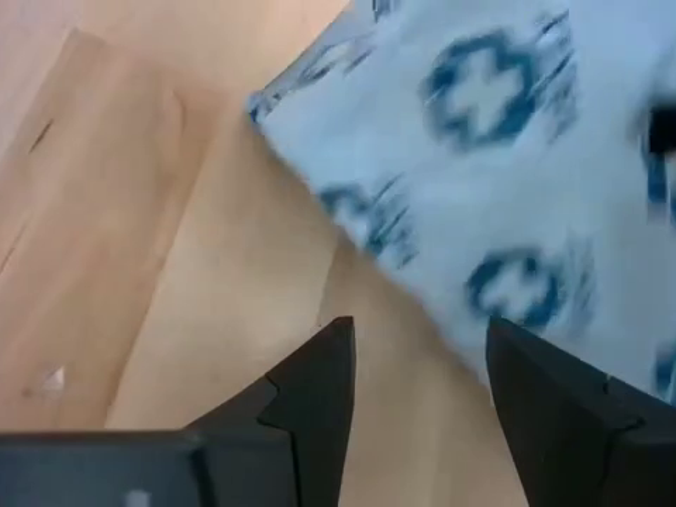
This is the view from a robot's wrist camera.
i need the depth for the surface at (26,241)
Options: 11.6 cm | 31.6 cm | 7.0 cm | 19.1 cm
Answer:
11.6 cm
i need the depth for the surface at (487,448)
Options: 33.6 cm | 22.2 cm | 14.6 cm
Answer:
14.6 cm
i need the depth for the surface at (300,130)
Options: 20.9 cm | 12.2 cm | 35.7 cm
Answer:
12.2 cm
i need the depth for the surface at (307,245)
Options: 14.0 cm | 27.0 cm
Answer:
14.0 cm
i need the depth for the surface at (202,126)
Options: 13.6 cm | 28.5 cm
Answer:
13.6 cm
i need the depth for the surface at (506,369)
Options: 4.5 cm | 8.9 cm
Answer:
8.9 cm
